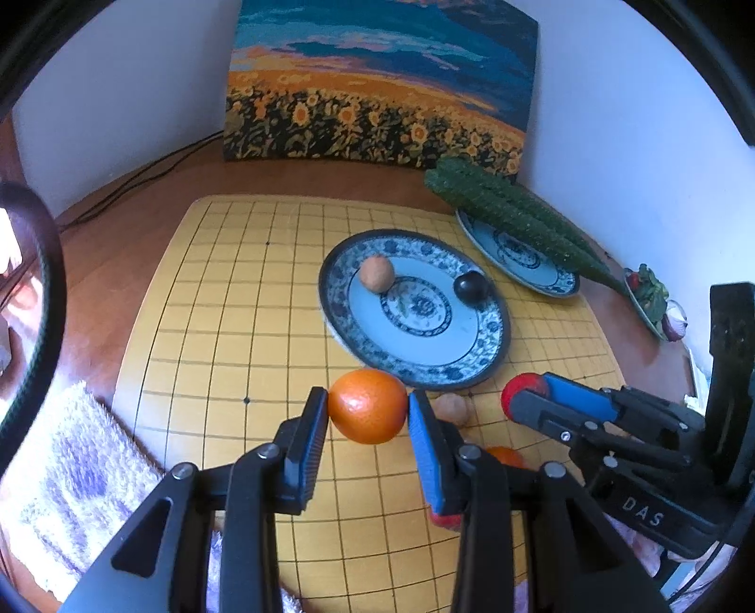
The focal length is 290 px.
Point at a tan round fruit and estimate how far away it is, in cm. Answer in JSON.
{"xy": [376, 274], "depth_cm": 19.6}
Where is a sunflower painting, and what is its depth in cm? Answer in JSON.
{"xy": [377, 95], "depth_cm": 30.8}
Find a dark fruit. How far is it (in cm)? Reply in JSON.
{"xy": [470, 286], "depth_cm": 20.8}
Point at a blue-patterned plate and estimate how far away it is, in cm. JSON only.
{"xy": [339, 264], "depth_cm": 21.2}
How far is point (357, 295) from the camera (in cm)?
20.5
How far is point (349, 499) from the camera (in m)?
0.13
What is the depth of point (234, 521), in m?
0.05
